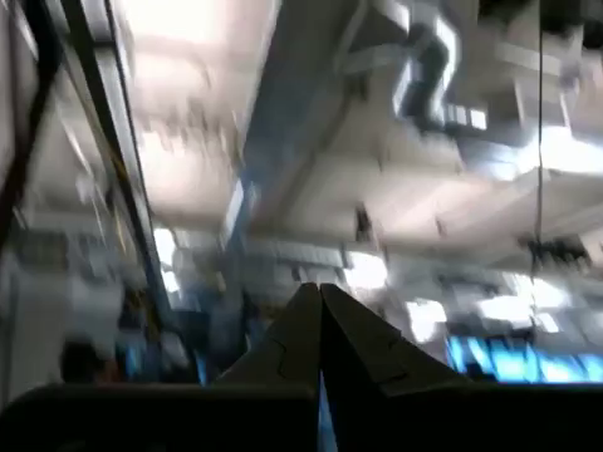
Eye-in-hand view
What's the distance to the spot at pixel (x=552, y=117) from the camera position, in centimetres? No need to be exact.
246 centimetres

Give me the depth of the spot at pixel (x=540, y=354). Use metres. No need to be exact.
3.57 metres

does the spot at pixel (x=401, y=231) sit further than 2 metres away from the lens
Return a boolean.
True

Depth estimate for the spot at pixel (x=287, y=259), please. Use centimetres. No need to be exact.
395 centimetres

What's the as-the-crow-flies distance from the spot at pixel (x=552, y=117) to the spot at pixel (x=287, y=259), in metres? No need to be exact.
2.41 metres

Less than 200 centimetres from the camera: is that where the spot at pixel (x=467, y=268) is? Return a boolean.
False

